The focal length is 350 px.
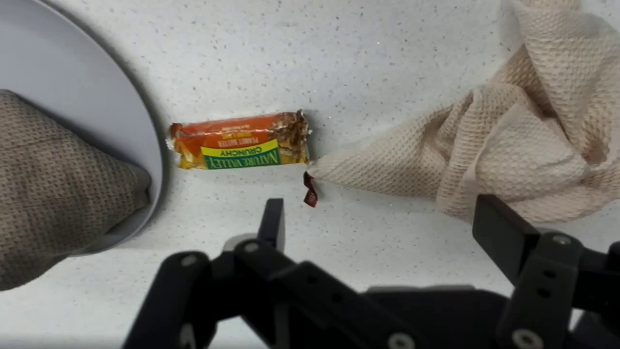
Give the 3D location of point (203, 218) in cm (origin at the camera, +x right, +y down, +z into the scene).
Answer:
(-11.5, 5.0, 37.0)

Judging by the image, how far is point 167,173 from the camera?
345mm

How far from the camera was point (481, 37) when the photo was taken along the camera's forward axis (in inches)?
11.04

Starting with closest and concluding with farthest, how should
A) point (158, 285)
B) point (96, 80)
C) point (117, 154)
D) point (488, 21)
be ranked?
point (158, 285) < point (488, 21) < point (96, 80) < point (117, 154)

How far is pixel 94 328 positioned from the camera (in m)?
0.46

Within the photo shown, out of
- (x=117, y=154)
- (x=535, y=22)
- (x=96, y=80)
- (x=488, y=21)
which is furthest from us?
(x=117, y=154)

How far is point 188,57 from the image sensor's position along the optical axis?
0.29 meters

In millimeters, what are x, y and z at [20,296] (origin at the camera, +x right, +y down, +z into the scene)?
(-357, 153, 431)

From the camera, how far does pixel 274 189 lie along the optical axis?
13.87 inches

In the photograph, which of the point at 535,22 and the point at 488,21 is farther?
the point at 488,21

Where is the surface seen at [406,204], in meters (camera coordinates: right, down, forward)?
(0.094, 0.034, 0.358)

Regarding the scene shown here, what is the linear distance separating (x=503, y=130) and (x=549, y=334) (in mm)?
203

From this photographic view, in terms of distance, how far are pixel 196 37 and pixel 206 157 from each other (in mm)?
98

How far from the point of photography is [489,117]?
0.841ft

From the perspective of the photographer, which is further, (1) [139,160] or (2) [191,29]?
(1) [139,160]

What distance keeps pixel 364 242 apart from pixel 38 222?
0.29 m

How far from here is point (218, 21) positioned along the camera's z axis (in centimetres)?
27.8

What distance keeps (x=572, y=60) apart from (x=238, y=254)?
0.26 metres

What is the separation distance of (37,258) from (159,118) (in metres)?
0.15

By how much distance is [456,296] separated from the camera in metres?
0.09

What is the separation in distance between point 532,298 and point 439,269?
34.2cm

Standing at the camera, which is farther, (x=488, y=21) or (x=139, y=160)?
(x=139, y=160)

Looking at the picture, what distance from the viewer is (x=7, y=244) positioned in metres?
0.27
